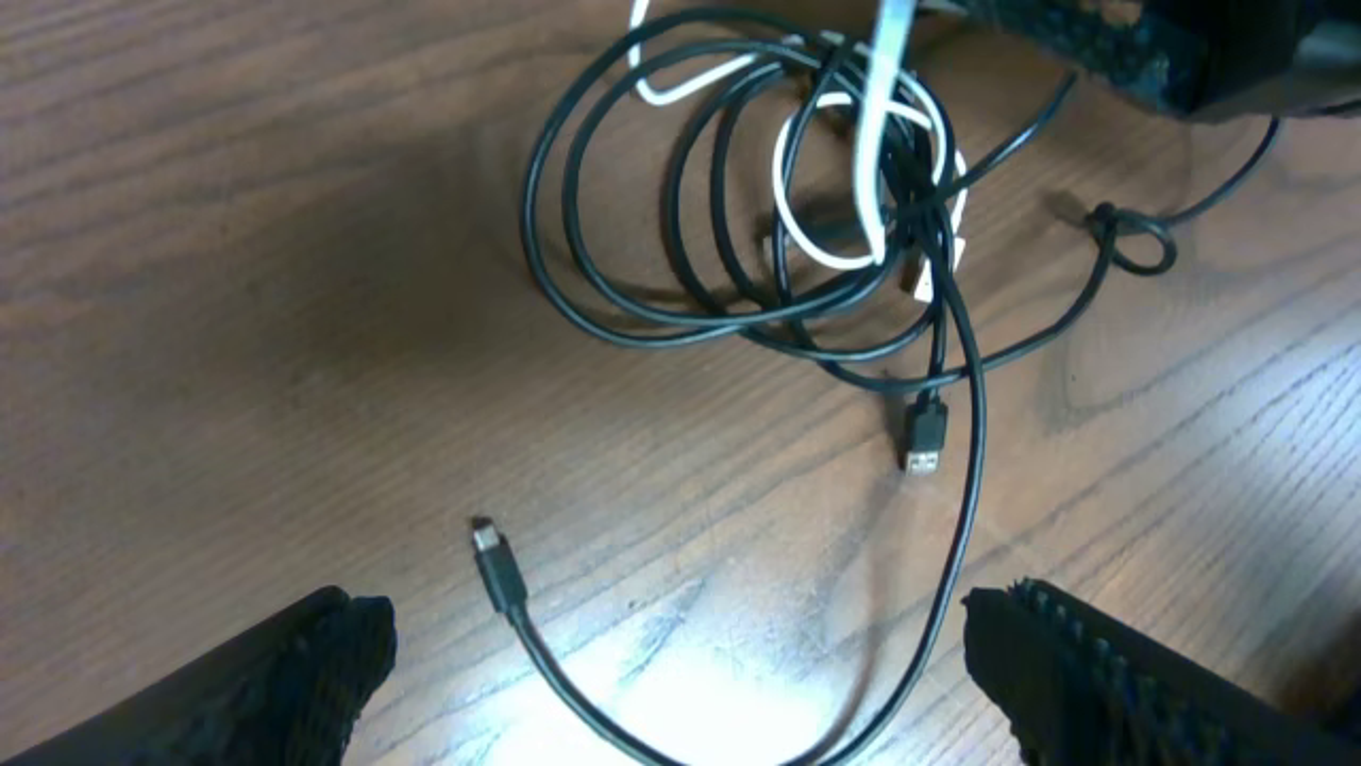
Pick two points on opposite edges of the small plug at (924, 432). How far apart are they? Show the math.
Actual size ≈ 3.0 cm
Edges: (920, 475), (929, 397)
Size in pixels = sqrt((929 - 920)^2 + (475 - 397)^2) = 79 px
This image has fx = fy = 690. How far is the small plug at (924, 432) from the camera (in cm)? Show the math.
Depth = focal length * actual size / size in pixels = 690 * 3.0 / 79 = 26.2 cm
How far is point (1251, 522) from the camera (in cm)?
29.3
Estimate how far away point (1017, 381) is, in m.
0.279
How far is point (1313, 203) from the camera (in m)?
0.326
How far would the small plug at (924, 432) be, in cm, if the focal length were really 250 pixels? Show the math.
Depth = focal length * actual size / size in pixels = 250 * 3.0 / 79 = 9.5 cm
